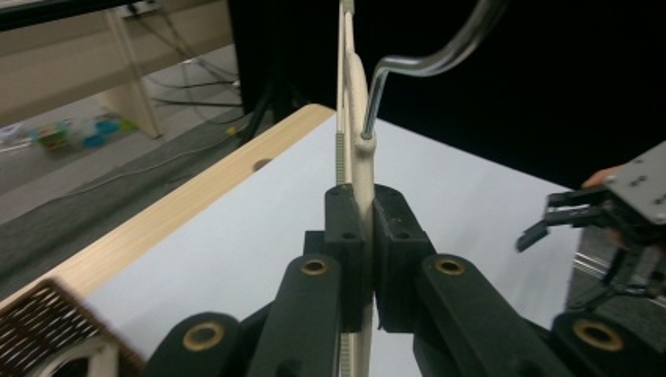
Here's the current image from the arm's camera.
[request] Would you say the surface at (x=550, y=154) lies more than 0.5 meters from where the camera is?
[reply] Yes.
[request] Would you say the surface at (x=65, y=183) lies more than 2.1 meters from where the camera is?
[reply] No.
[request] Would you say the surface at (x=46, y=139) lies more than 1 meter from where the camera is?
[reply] Yes.
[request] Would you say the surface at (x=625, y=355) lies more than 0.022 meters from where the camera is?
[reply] Yes.
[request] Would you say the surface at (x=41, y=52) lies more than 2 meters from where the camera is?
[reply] No.
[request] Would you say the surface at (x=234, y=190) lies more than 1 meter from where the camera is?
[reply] No.
